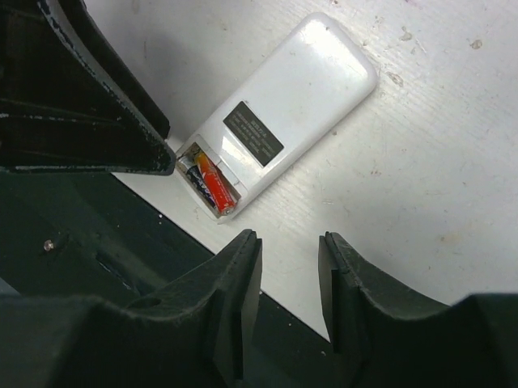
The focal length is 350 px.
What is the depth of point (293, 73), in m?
0.193
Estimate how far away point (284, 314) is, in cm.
23.4
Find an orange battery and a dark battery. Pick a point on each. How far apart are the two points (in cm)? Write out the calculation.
Orange battery: pixel (223, 200), depth ≈ 21.2 cm
Dark battery: pixel (188, 166), depth ≈ 22.0 cm
Offset across the image ≈ 3.2 cm
Depth offset = 22.0 - 21.2 = 0.8 cm
Distance = √(offset across the image² + depth offset²) = √(3.2² + 0.8²) = 3.3 cm
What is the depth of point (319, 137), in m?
0.199
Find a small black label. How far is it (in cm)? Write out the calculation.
Pixel: (247, 127)
Opposite edges: (232, 110), (274, 157)
Size in the image = √((274 - 232)² + (157 - 110)²) = 63 px
Physical size ≈ 3.6 cm
Distance from the camera = focal length × physical size / size in the image = 350 × 3.6 / 63 = 20.0 cm
